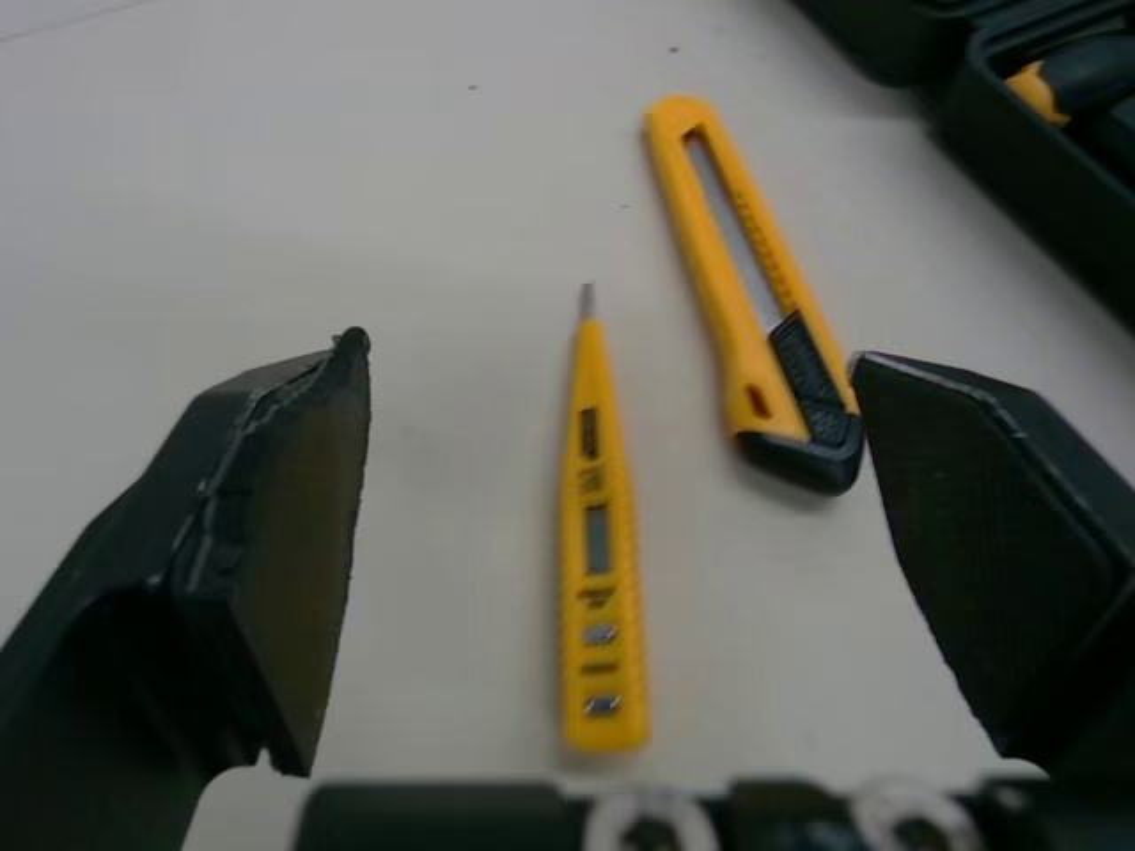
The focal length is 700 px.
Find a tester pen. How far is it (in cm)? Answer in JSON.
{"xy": [596, 552], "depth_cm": 16.6}
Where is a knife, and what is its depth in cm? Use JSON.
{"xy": [738, 284], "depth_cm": 21.0}
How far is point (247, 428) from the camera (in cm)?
6.5
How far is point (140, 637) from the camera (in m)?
0.055
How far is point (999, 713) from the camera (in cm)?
6.8
